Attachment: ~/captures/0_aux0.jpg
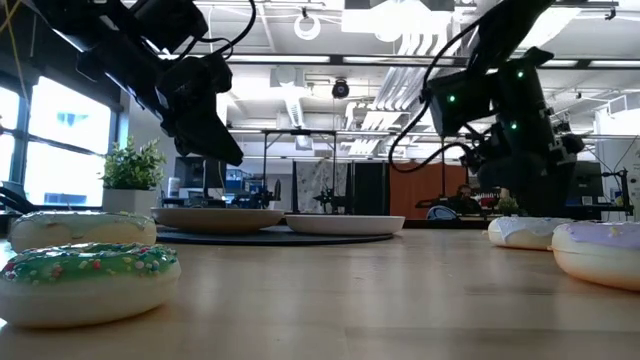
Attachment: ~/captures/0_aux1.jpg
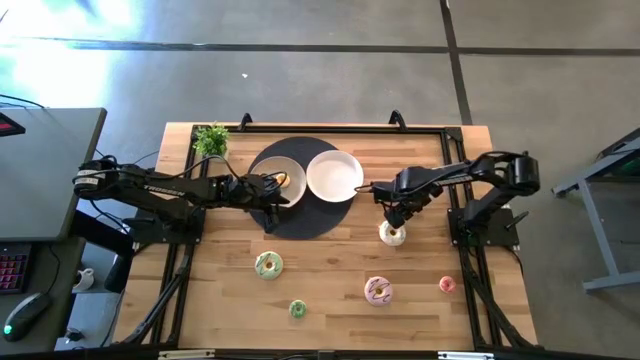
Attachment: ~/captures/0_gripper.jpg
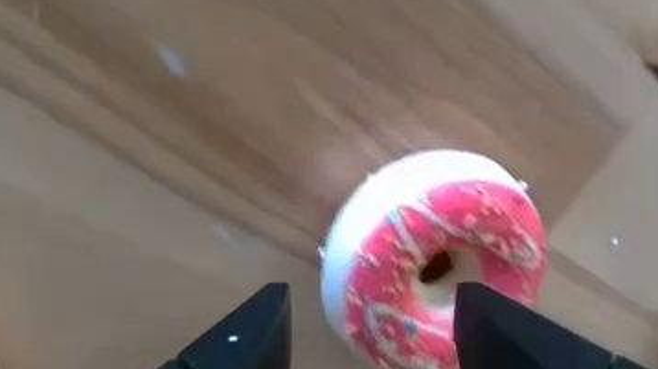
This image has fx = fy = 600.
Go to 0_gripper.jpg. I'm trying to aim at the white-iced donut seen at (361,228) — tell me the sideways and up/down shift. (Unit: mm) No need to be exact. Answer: 4 left; 11 up
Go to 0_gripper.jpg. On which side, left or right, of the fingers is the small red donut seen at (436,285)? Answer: right
